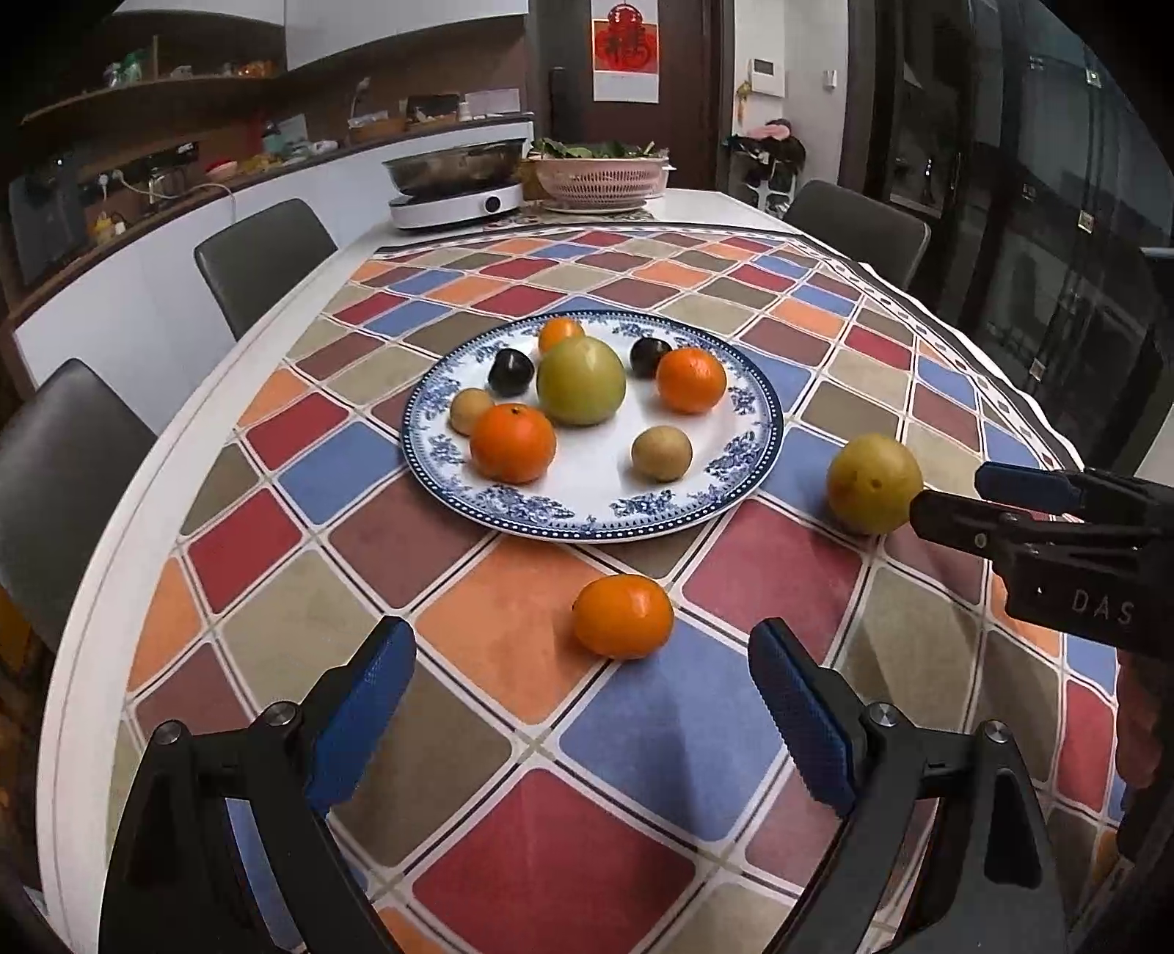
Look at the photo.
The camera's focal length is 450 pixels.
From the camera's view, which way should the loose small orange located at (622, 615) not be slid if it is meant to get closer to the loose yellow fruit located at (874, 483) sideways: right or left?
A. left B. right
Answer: A
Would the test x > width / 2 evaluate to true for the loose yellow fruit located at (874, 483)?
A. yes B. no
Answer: A
